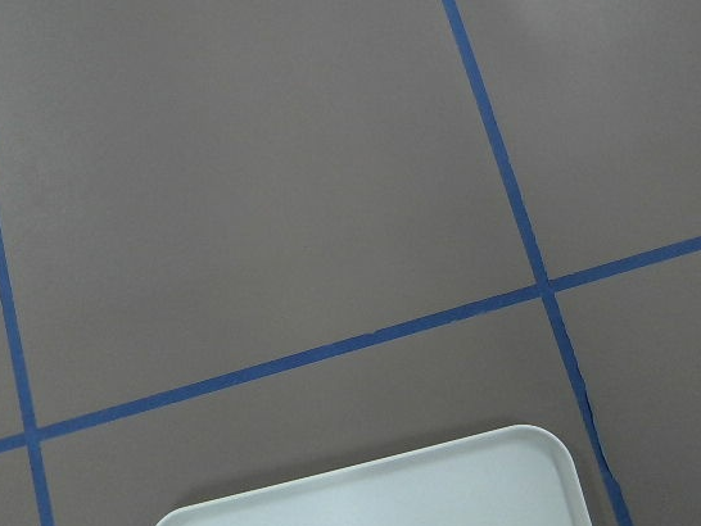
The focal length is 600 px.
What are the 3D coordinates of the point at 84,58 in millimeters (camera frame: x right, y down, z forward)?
(-223, -171, 510)

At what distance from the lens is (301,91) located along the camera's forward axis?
0.485m

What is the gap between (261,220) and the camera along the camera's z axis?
0.470m

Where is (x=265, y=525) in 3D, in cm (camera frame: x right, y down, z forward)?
(-6.1, 18.8, 42.7)

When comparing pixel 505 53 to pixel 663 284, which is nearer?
pixel 663 284

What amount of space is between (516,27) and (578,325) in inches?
9.48

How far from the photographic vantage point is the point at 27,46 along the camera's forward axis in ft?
1.699

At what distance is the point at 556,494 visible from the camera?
410 millimetres

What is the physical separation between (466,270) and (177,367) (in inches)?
9.06

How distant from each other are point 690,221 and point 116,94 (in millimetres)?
463

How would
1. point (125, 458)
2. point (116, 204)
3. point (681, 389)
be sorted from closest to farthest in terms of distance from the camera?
point (681, 389) < point (125, 458) < point (116, 204)

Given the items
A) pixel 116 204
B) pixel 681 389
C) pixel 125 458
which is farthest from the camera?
pixel 116 204

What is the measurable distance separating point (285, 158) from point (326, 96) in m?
0.060

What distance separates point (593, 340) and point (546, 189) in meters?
0.118

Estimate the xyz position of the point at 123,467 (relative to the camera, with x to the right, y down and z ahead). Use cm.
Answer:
(-16.8, 15.2, 44.7)

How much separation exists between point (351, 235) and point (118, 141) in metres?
0.206

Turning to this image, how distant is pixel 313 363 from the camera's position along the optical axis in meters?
0.446

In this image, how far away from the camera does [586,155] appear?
1.480ft

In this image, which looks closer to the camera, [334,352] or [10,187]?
[334,352]

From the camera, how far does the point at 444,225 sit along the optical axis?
0.453 meters

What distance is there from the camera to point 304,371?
1.462ft

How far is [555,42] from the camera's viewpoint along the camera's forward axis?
1.539 ft

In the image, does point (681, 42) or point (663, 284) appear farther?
point (681, 42)
